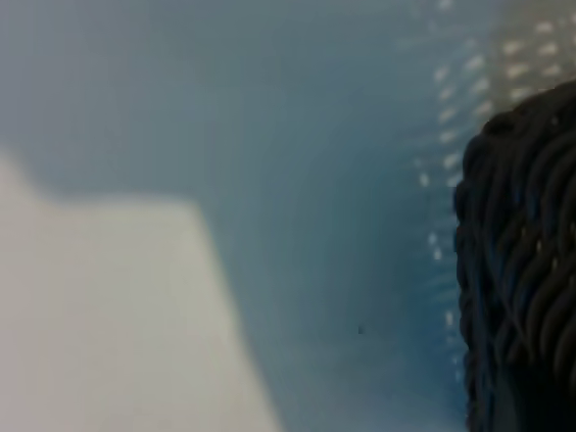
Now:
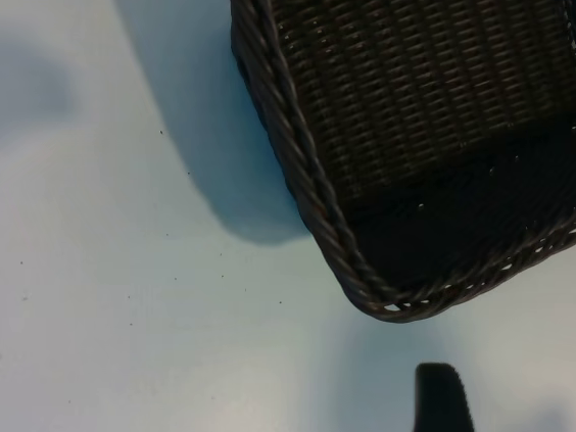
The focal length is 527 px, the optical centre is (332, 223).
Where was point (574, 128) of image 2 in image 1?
out of view
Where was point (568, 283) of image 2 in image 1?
out of view
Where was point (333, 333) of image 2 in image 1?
out of view
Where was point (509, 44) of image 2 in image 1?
out of view
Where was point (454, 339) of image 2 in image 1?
out of view
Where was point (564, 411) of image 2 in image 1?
out of view
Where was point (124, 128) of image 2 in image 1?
out of view
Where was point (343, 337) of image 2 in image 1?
out of view
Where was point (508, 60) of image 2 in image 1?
out of view
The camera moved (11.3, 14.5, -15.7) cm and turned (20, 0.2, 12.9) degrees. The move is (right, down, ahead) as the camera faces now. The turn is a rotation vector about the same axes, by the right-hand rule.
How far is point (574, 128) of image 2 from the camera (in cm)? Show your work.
In image 1: out of view, so can't triangulate
Depth by eye ≈ 27.3 cm
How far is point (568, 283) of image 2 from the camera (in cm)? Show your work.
In image 1: out of view, so can't triangulate
Depth by eye ≈ 31.0 cm
